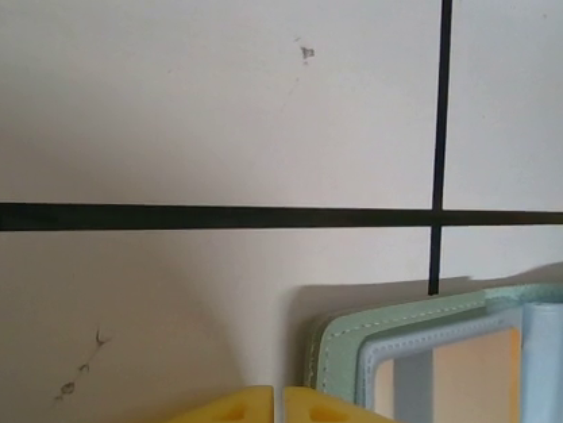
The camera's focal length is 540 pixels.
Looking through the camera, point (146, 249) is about nine centimetres away.
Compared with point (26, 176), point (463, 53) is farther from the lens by six centimetres.
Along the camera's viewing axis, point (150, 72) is eight centimetres out.
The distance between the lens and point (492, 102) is fourteen centimetres.
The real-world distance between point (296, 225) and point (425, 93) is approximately five centimetres.
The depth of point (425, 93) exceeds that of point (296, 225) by two centimetres.
